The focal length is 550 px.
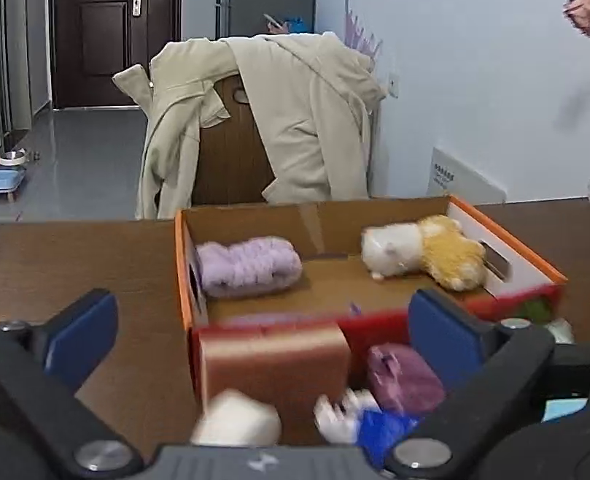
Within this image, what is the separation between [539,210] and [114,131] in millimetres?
3576

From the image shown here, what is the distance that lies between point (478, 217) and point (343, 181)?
2.113 ft

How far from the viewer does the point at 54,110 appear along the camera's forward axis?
439.1 cm

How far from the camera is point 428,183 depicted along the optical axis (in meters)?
1.731

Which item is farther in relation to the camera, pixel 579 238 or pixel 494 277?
pixel 579 238

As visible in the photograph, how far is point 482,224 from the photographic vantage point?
1.897 ft

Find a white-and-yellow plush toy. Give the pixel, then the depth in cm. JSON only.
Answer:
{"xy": [421, 249], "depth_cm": 58.2}

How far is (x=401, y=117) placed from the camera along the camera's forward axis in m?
1.941

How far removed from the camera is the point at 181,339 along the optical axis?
1.575 ft

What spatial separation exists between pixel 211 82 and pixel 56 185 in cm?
203.0

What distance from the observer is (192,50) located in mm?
1143

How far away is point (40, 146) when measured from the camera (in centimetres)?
346.9

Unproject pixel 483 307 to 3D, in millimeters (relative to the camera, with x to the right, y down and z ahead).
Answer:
(153, 58, 426)

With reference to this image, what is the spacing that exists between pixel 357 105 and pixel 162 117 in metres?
0.436

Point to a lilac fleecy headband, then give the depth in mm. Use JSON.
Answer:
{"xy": [250, 265], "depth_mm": 535}

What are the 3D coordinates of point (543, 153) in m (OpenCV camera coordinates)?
(0.572, -0.183, 1.147)

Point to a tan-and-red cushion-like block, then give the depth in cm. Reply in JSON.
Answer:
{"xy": [276, 362], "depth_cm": 35.9}

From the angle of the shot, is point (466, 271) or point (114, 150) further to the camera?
point (114, 150)

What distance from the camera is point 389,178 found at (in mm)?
2081

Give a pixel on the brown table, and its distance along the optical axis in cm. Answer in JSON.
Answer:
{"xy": [93, 253], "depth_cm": 61.6}

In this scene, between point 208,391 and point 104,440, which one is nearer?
point 104,440

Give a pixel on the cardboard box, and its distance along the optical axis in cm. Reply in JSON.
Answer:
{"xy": [523, 253], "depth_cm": 50.6}
